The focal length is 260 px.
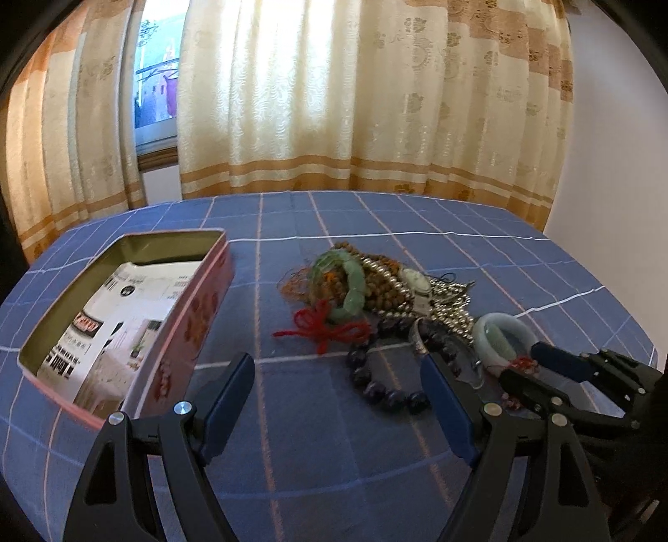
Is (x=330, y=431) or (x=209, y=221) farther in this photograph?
(x=209, y=221)

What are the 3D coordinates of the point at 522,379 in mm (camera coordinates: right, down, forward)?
(117, 59, 121)

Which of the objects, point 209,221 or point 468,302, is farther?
point 209,221

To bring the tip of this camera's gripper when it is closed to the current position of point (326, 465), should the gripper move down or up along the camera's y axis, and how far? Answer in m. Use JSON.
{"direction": "down", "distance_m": 0.059}

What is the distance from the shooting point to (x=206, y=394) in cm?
7.5

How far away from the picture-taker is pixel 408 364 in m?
0.171

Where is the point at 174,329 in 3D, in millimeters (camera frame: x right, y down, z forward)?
(-96, 26, 130)

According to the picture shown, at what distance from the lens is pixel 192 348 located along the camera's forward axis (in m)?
0.151

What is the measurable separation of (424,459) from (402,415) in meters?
0.032

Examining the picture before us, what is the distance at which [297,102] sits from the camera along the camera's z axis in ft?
1.991

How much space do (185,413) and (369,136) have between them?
2.808ft

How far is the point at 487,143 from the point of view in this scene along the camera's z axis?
81.5 cm

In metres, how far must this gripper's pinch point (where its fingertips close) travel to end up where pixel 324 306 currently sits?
0.062

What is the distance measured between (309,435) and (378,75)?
0.900 m

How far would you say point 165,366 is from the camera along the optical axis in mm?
116

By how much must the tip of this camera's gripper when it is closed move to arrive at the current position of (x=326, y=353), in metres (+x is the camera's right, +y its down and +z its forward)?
(-0.006, 0.012, 0.043)

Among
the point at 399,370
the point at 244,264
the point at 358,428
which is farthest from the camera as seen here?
the point at 244,264

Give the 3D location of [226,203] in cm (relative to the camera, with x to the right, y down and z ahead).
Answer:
(-18.8, -14.3, 39.8)

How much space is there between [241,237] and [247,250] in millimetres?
38

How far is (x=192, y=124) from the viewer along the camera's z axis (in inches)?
21.37

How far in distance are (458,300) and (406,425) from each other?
0.425 ft

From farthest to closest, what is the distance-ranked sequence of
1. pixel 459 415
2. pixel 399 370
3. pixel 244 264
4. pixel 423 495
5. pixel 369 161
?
pixel 369 161 > pixel 244 264 > pixel 399 370 > pixel 423 495 > pixel 459 415

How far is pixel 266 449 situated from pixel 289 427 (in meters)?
0.019

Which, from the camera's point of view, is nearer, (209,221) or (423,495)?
(423,495)

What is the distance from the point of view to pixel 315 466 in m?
0.109

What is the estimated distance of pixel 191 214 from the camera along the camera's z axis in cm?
36.3

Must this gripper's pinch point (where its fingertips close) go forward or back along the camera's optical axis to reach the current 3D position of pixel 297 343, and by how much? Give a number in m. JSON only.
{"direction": "forward", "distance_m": 0.048}
